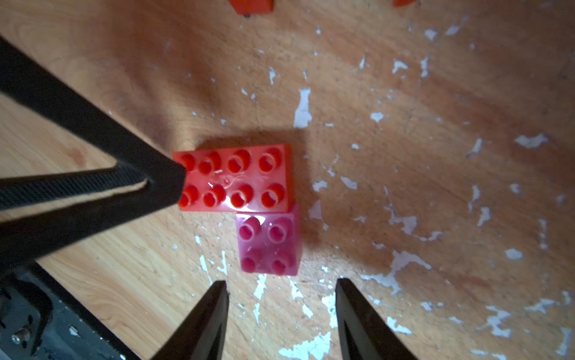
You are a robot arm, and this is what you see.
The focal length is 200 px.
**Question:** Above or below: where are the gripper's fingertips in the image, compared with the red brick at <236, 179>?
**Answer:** Below.

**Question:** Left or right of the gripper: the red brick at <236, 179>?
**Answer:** left

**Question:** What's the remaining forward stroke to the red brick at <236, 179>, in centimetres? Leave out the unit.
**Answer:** 2.9

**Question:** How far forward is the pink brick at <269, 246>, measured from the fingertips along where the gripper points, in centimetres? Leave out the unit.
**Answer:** 1.5

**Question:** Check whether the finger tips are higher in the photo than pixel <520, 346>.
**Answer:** Yes.

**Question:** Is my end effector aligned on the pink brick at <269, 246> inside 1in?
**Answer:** Yes.

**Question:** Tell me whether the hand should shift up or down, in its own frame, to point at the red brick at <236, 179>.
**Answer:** up

